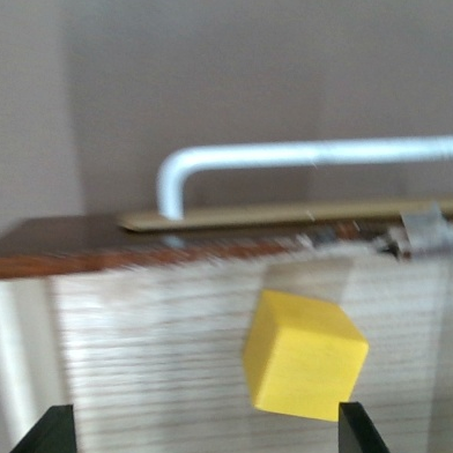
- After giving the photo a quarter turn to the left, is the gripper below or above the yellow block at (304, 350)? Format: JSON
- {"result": "below"}
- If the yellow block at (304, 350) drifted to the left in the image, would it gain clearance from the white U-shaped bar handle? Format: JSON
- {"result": "no"}
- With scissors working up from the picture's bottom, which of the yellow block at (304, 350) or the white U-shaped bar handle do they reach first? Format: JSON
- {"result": "the yellow block"}
